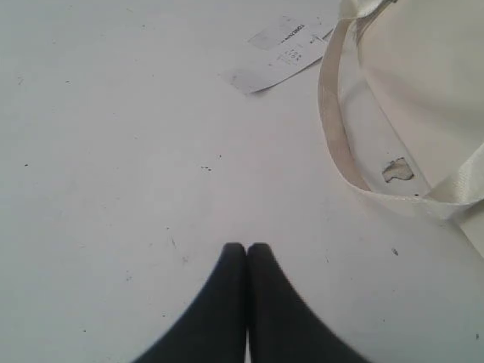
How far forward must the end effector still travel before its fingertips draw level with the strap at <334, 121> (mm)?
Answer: 236mm
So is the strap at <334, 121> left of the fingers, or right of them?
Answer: Right
